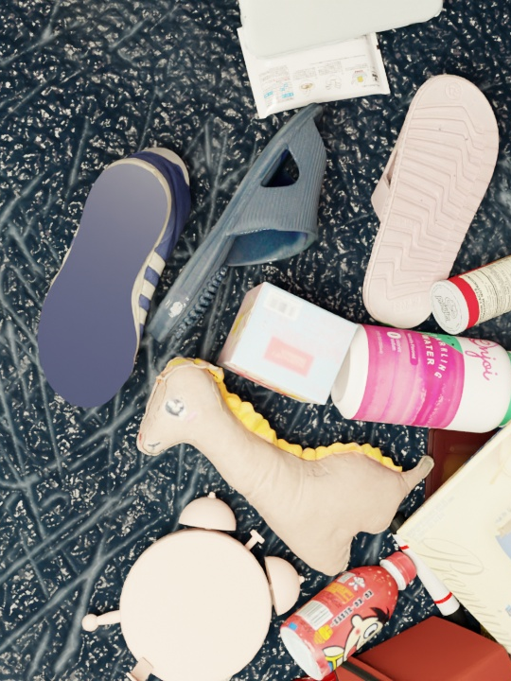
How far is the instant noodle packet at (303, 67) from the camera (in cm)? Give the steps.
Edge pixels: (247, 72), (385, 72)
True size parallel to the image plane ≈ 13.3 cm
Apparent size = 385 - 247 = 138 px
Focal length ≈ 870 px
Distance = focal length × true size / apparent size = 870 × 13.3 / 138 = 83.8 cm
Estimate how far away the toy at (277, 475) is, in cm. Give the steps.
Edge pixels: (143, 414), (392, 520)
True size parallel to the image plane ≈ 24.2 cm
Apparent size = √((392 - 143)² + (520 - 414)²) = 271 px
Distance = focal length × true size / apparent size = 870 × 24.2 / 271 = 77.7 cm
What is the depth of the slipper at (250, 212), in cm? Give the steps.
Edge pixels: (318, 104), (158, 341)
True size parallel to the image plane ≈ 25.3 cm
Apparent size = √((318 - 158)² + (341 - 104)²) = 286 px
Distance = focal length × true size / apparent size = 870 × 25.3 / 286 = 77.0 cm
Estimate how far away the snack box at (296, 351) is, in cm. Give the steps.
Edge pixels: (234, 320), (340, 367)
True size parallel to the image plane ≈ 10.5 cm
Apparent size = √((340 - 234)² + (367 - 320)²) = 116 px
Distance = focal length × true size / apparent size = 870 × 10.5 / 116 = 78.8 cm
